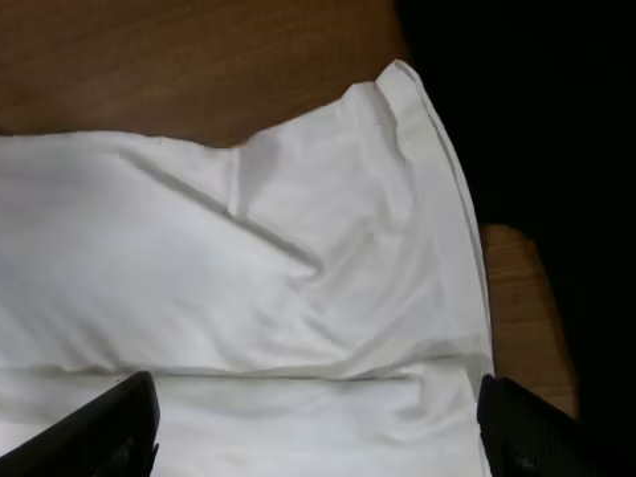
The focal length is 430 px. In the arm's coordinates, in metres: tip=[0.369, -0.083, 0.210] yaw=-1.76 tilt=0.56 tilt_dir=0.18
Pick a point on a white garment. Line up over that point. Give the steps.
White garment: at (256, 265)
Spot straight below the gripper: (397, 312)
Gap right in the image ≈ -0.110 m
Gap up in the image ≈ 0.034 m
Image right, in the arm's axes = (cos(yaw), sin(yaw)) = (cos(-1.76), sin(-1.76)) = (-0.188, -0.982)
Image up, in the arm's axes = (-sin(yaw), cos(yaw)) = (0.982, -0.188)
Move = gap right × image right + gap up × image up = -0.110 × (-0.188, -0.982) + 0.034 × (0.982, -0.188) = (0.054, 0.102) m
Goal = tip + move = (0.369, -0.083) + (0.054, 0.102) = (0.423, 0.019) m
Distance to move = √(0.054² + 0.102²) = 0.115 m
Lined up already (within 0.02 m)? 0.115 ≥ 0.02, so no
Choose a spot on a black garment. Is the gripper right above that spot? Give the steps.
Black garment: at (591, 98)
Spot straight below the gripper: (397, 312)
Gap right in the image ≈ 0.131 m
Gap up in the image ≈ 0.142 m
Image right, in the arm's axes = (cos(yaw), sin(yaw)) = (cos(-1.76), sin(-1.76)) = (-0.188, -0.982)
Image up, in the arm's axes = (-sin(yaw), cos(yaw)) = (0.982, -0.188)
Move = gap right × image right + gap up × image up = 0.131 × (-0.188, -0.982) + 0.142 × (0.982, -0.188) = (0.115, -0.155) m
Goal = tip + move = (0.369, -0.083) + (0.115, -0.155) = (0.484, -0.238) m
Distance to move = √(0.115² + (-0.155)²) = 0.193 m
Lined up (within 0.02 m)? 0.193 ≥ 0.02, so no
